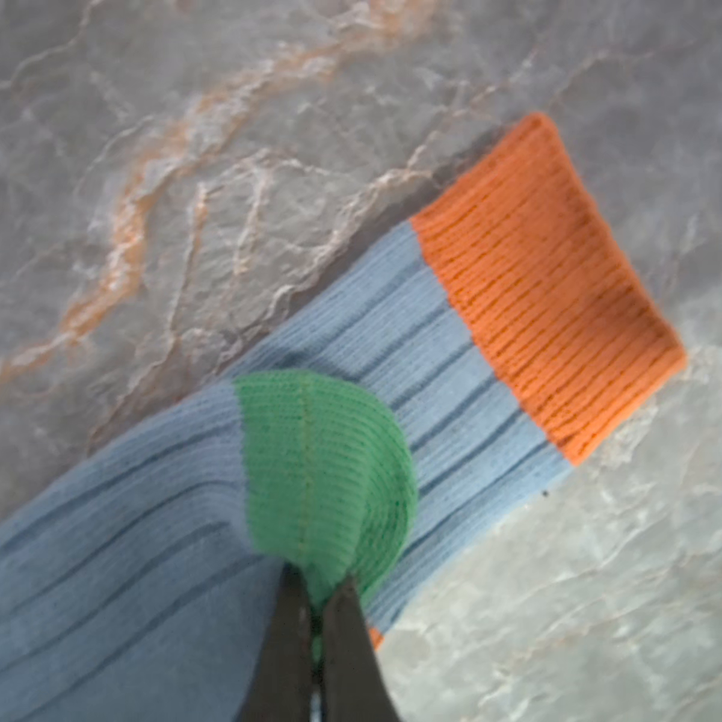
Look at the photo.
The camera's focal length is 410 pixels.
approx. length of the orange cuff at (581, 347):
7.1 centimetres
